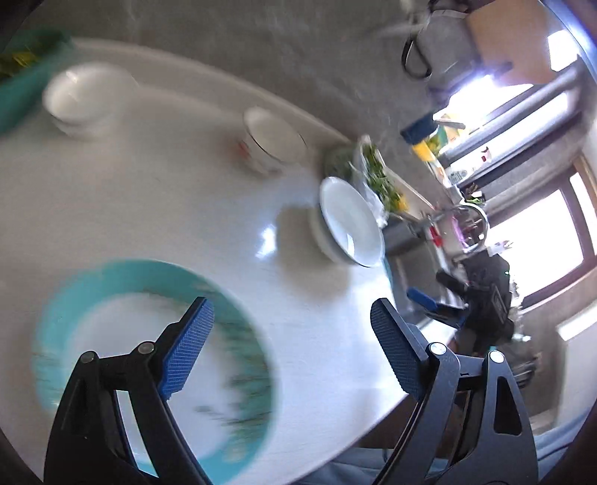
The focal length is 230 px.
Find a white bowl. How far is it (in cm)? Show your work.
Pixel: (351, 223)
Edges: (325, 179), (374, 265)
Apparent size = √((374 − 325)² + (265 − 179)²) = 99 px
Real size ≈ 16.5 cm
Depth = focal length × real size / apparent size = 230 × 16.5 / 99 = 38.3 cm
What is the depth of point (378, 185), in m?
0.462
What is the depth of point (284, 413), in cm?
22.3
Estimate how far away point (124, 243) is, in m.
0.183
